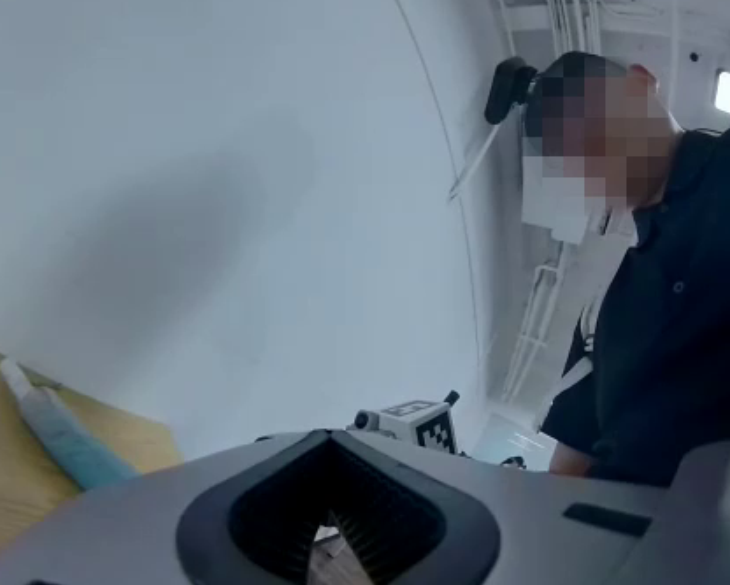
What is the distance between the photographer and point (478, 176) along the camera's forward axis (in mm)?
1542

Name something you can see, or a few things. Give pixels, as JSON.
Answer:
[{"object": "umbrella", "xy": [64, 436]}]

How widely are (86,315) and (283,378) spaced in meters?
0.534

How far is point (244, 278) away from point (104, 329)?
309mm

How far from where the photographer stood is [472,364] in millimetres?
2991

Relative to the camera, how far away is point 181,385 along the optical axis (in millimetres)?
490

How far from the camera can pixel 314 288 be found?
740mm

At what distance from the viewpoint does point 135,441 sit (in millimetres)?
359

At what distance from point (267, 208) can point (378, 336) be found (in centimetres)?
71.0

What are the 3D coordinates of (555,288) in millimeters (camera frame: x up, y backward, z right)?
(39, -2380, 1874)

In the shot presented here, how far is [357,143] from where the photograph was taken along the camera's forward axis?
0.714m

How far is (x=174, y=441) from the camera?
0.454 metres

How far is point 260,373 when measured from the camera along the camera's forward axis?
0.661 metres

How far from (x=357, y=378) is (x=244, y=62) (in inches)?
42.39

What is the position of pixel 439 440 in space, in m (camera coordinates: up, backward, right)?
(-0.142, -0.237, 0.075)

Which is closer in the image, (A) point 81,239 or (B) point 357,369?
(A) point 81,239

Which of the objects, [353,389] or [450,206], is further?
[450,206]

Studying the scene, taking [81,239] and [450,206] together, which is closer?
[81,239]
